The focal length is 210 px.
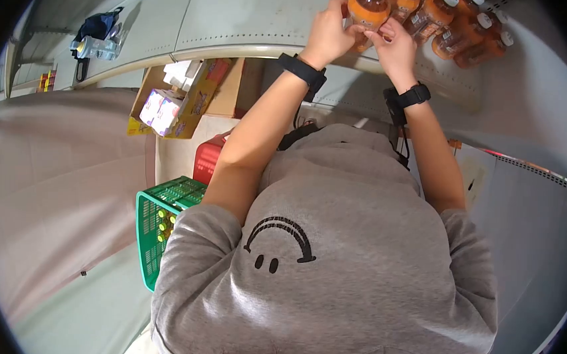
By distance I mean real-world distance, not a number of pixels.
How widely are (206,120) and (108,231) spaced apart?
1108 mm

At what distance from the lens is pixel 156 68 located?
65.4 cm

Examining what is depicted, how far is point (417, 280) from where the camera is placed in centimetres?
12.4

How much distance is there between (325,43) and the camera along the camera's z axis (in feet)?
0.78

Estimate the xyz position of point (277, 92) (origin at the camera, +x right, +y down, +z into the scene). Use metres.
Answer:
(-0.008, -0.114, 0.257)

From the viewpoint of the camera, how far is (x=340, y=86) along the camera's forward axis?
3.113 feet

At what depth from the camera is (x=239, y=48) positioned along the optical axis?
1.488 ft

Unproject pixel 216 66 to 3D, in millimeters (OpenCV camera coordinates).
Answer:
(-257, -426, 672)

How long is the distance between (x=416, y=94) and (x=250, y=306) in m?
0.33

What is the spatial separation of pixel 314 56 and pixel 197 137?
1.41 m

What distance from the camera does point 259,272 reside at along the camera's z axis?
0.14m

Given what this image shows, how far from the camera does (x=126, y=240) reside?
107.6 cm

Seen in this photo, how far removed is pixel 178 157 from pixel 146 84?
901 mm

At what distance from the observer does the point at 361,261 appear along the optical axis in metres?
0.14

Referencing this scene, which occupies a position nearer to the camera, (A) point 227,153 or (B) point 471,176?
(A) point 227,153

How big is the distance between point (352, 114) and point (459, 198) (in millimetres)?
965

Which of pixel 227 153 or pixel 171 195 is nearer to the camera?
pixel 227 153

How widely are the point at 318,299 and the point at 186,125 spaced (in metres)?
0.80

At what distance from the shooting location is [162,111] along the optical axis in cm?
62.9

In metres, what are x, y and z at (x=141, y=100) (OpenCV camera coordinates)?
(-0.606, -0.331, 0.672)
